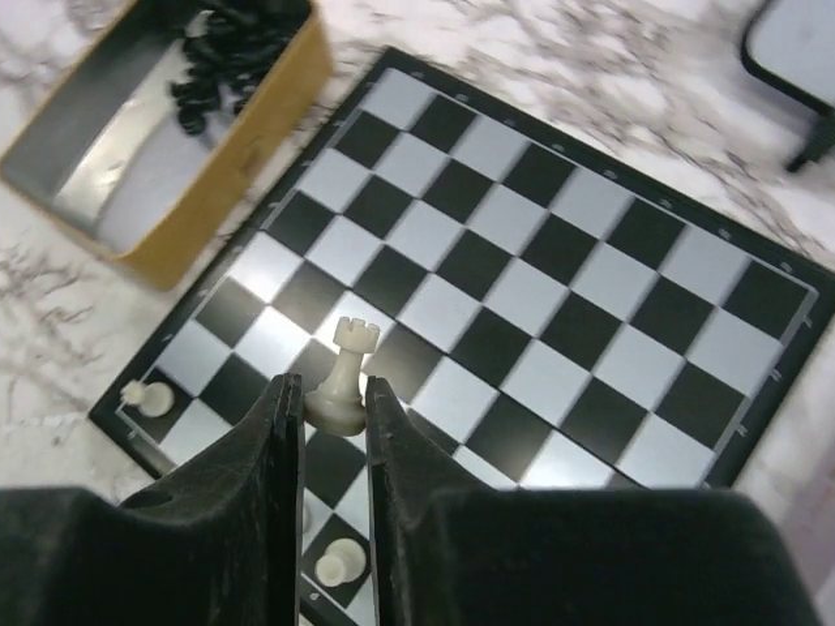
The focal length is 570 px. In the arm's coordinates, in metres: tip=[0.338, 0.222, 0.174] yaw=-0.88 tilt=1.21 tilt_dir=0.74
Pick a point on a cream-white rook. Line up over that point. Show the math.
Cream-white rook: pixel (345, 372)
Where the gripper would land: (336, 388)
Offset right in the image: about 0.004 m
Offset up in the image: about 0.002 m
Image right, in the arm's axes = (cos(yaw), sin(yaw)) = (cos(-0.88), sin(-0.88)) = (0.637, -0.771)
Image up, in the arm's axes = (-sin(yaw), cos(yaw)) = (0.771, 0.637)
Move = offset right * image right + offset up * image up = 0.004 * (0.637, -0.771) + 0.002 * (0.771, 0.637) = (0.004, -0.002) m
Target = tip + move = (0.338, 0.222) + (0.004, -0.002) = (0.342, 0.220) m
Distance to move = sqrt(0.004^2 + (-0.002)^2) = 0.004 m
Lined up before the move (within 0.02 m)? 0.004 < 0.02, so yes
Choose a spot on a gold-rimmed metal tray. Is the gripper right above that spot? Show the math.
Gold-rimmed metal tray: pixel (218, 197)
Where the gripper would land: (336, 388)
Offset right in the image: about -0.093 m
Offset up in the image: about 0.143 m
Image right, in the arm's axes = (cos(yaw), sin(yaw)) = (cos(-0.88), sin(-0.88)) = (0.637, -0.771)
Image up, in the arm's axes = (-sin(yaw), cos(yaw)) = (0.771, 0.637)
Move = offset right * image right + offset up * image up = -0.093 * (0.637, -0.771) + 0.143 * (0.771, 0.637) = (0.051, 0.163) m
Target = tip + move = (0.338, 0.222) + (0.051, 0.163) = (0.389, 0.385) m
Distance to move = sqrt(0.051^2 + 0.163^2) = 0.171 m
Lined up (within 0.02 m)? 0.171 >= 0.02, so no
